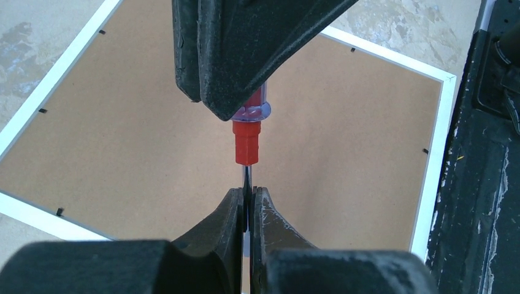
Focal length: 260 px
What about the screwdriver @ (246, 141), within 2 cm of the jaw tips?

Nope.

